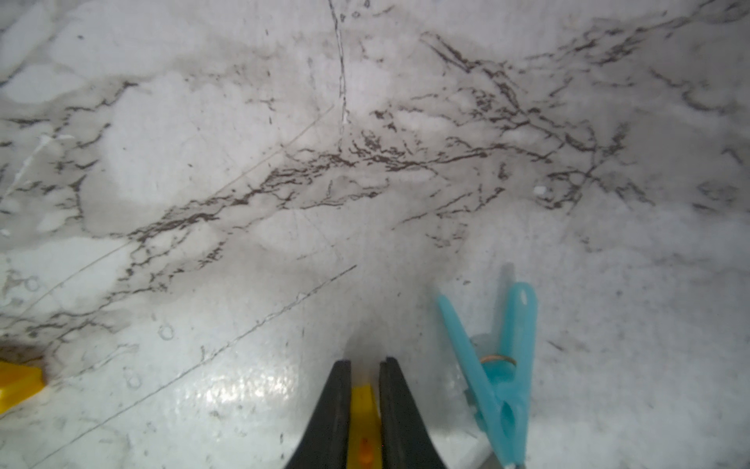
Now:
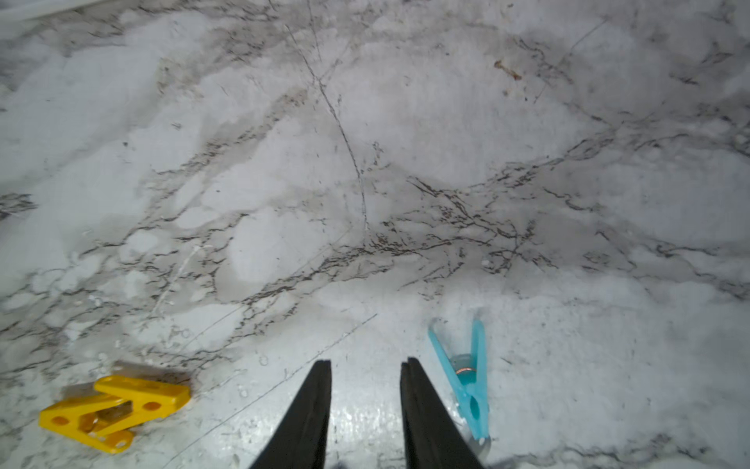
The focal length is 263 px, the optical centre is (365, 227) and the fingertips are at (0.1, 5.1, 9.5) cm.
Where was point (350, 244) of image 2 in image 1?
[317, 147]
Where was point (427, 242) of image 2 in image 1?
[447, 150]
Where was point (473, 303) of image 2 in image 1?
[514, 254]
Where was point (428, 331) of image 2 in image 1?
[438, 296]
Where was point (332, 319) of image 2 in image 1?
[281, 271]
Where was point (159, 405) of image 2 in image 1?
out of view
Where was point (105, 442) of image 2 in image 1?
out of view
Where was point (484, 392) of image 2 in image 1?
[524, 396]
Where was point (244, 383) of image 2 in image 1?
[135, 365]
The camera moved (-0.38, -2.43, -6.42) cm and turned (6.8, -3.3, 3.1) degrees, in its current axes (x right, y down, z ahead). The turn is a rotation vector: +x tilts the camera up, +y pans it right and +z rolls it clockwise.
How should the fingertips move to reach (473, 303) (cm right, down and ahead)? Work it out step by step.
Match in image 1: (514, 254)
Lens distortion: small
With the camera's turn undone = (514, 254) rotated by (-6.8, 3.3, -3.1) degrees = (540, 279)
Parallax in x = 540 - 473 = 67 px
Pixels from centre = 540 - 365 = 175 px
Depth = (focal length * move right - pixels from centre * move ahead) / parallax = (263 * (-0.38) - 175 * (-6.42)) / 67 = (-99.94 - (-1123.5)) / 67 = 1023.56 / 67 = 15.3 cm
Right of the camera: about 6.3 cm
Down from the camera: about 4.1 cm
From the fingertips = (right, down, depth) - fingertips = (6.3, 4.1, 15.3) - (0.1, 5.1, 9.5) = (6.2, -1.0, 5.8) cm
If I closed now, would that point be between the fingertips? no
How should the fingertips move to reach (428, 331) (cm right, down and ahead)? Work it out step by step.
Match in image 1: (438, 296)
Lens distortion: small
With the camera's turn undone = (438, 296) rotated by (-6.8, 3.3, -3.1) degrees = (463, 327)
Parallax in x = 463 - 428 = 35 px
Pixels from centre = 463 - 365 = 98 px
Depth = (focal length * move right - pixels from centre * move ahead) / parallax = (263 * (-0.38) - 98 * (-6.42)) / 35 = (-99.94 - (-629.16)) / 35 = 529.22 / 35 = 15.1 cm
Right of the camera: about 3.7 cm
Down from the camera: about 5.6 cm
From the fingertips = (right, down, depth) - fingertips = (3.7, 5.6, 15.1) - (0.1, 5.1, 9.5) = (3.6, 0.5, 5.6) cm
If I closed now, would that point be between the fingertips? no
